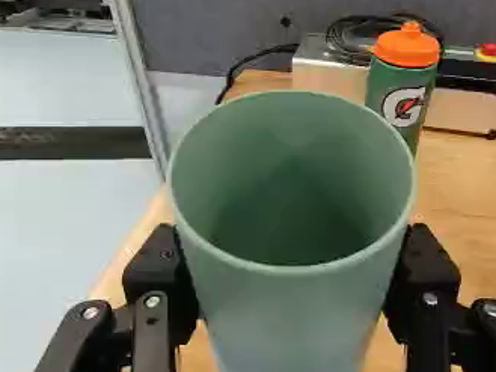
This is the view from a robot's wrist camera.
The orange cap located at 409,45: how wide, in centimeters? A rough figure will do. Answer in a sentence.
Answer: Edge to edge, the orange cap located at 409,45 spans 7 centimeters.
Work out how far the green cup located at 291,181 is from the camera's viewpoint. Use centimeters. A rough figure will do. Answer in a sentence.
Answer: The distance between the lens and the green cup located at 291,181 is 16 centimeters.
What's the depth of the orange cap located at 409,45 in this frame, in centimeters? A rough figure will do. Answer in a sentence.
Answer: The camera sees the orange cap located at 409,45 at a depth of 38 centimeters.
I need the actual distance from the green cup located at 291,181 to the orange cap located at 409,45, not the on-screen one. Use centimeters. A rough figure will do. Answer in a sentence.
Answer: The real-world distance between the green cup located at 291,181 and the orange cap located at 409,45 is approximately 27 centimeters.
